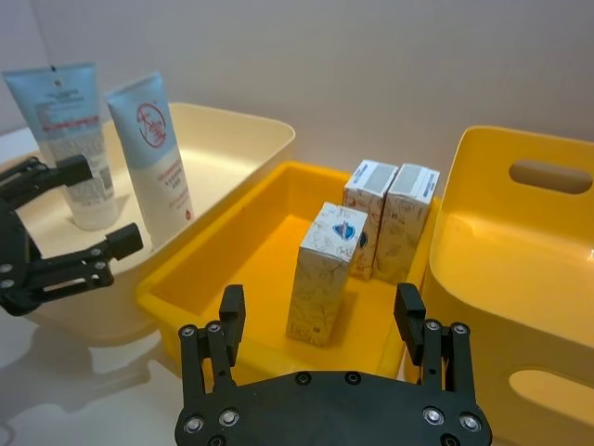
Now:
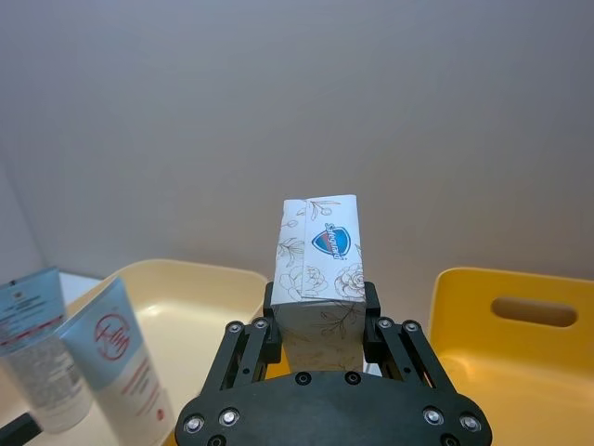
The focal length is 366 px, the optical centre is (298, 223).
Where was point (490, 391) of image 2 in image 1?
[491, 245]
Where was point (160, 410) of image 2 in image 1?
[187, 211]
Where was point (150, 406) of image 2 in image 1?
[181, 203]
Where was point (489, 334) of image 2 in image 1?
[501, 197]
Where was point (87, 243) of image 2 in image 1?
[110, 87]
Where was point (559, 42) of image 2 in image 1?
out of view
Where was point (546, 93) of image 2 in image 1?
out of view
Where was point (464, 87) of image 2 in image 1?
out of view
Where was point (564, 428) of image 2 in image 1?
[551, 276]
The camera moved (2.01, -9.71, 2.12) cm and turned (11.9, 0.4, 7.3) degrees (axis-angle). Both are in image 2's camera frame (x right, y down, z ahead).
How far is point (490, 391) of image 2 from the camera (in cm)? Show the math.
In image 1: (491, 245)
Lens distortion: small
With the camera's turn undone = (491, 245) rotated by (-11.9, -0.4, -7.3) degrees = (499, 297)
Disparity in y = 297 − 391 = -94 px
Pixels from centre = 297 − 223 = 74 px
Depth = (focal length × move down − pixels from centre × move ahead) ÷ disparity = (366 × (-9.71) − 74 × 2.12) ÷ (-94) = (-3553.86 − 156.88) ÷ (-94) = -3710.74 ÷ (-94) = 39.5 cm
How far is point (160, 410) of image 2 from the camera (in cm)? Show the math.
In image 1: (187, 211)
Lens distortion: small
With the camera's turn undone = (187, 211) rotated by (-11.9, -0.4, -7.3) degrees = (186, 302)
Disparity in y = 302 − 410 = -108 px
Pixels from centre = 302 − 223 = 79 px
Depth = (focal length × move down − pixels from centre × move ahead) ÷ disparity = (366 × (-9.71) − 79 × 2.12) ÷ (-108) = (-3553.86 − 167.48) ÷ (-108) = -3721.34 ÷ (-108) = 34.5 cm
